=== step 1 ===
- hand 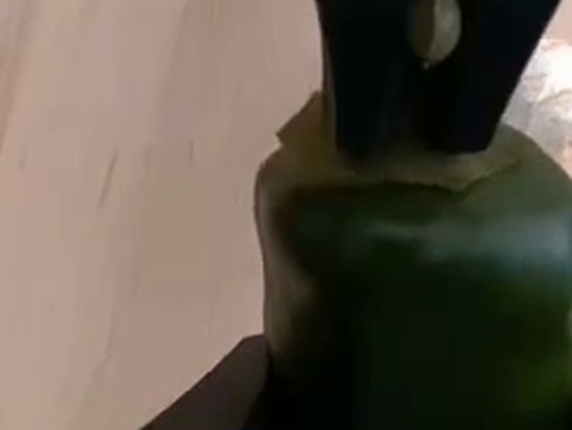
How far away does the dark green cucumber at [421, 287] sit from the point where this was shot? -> 7.5 centimetres.
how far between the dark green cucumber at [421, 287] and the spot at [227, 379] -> 2.9 centimetres.
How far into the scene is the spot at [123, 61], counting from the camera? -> 24.9 centimetres.
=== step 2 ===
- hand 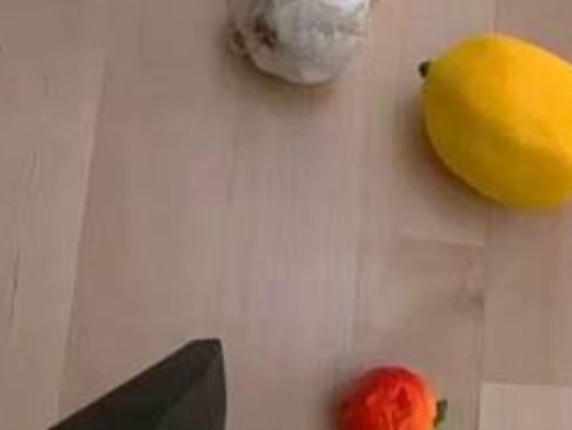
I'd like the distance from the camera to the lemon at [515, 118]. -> 23.4 centimetres.
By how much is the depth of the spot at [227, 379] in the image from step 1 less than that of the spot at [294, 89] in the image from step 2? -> 18.1 centimetres.
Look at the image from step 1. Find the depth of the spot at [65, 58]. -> 25.0 centimetres.
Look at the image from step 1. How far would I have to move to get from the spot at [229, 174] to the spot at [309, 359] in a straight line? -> 16.0 centimetres.
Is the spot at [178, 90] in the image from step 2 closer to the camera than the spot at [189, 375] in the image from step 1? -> Nope.
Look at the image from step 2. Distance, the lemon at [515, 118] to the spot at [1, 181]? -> 16.6 centimetres.
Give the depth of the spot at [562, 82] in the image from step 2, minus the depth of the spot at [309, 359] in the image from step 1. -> 15.5 centimetres.
